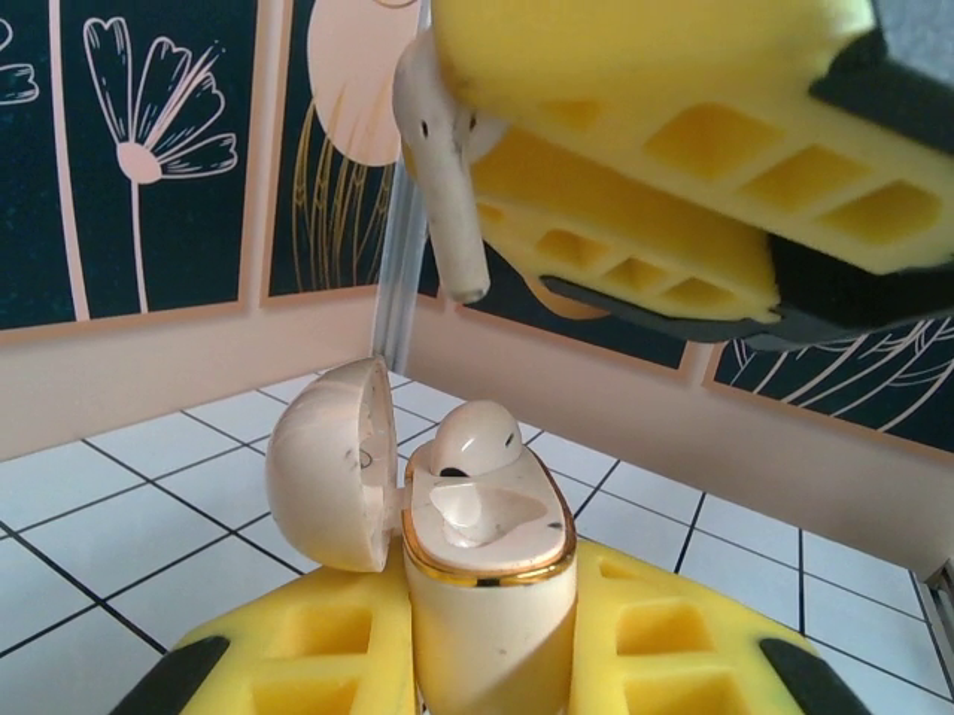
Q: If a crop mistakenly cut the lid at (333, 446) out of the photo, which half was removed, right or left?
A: left
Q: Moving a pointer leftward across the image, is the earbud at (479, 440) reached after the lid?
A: no
